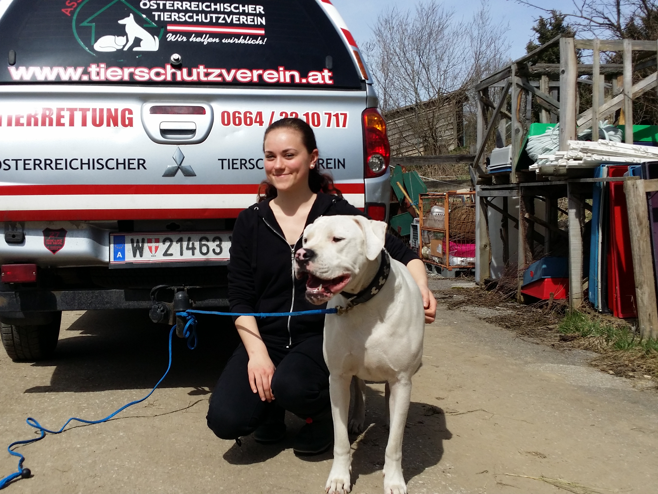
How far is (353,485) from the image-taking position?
2635 millimetres

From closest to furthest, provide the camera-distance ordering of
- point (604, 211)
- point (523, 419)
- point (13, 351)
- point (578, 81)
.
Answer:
point (523, 419) < point (13, 351) < point (604, 211) < point (578, 81)

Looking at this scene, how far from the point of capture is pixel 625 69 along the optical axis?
5804 millimetres

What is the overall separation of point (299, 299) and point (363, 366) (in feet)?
2.08

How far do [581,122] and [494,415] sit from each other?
3694 mm

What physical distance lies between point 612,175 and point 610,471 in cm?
321

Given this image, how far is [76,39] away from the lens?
137 inches

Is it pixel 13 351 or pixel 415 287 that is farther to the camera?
pixel 13 351

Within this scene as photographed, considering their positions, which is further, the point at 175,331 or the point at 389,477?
the point at 175,331

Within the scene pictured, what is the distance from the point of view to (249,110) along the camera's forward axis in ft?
11.7

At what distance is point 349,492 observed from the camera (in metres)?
2.56

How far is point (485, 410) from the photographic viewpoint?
143 inches

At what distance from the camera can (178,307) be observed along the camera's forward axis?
3.45 meters

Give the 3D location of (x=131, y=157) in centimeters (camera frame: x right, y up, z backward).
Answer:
(-106, 48, -340)

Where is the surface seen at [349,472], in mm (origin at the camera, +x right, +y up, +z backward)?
(81, -910, -2574)

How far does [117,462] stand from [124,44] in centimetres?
222

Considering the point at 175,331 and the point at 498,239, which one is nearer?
the point at 175,331

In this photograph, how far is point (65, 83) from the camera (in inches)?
133

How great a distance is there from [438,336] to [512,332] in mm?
714

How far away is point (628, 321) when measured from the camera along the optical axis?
5.26 m

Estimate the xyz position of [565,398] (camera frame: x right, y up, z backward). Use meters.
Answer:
(1.42, -0.91, -3.86)

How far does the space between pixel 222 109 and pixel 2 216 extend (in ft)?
4.24

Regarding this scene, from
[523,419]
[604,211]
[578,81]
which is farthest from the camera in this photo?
[578,81]
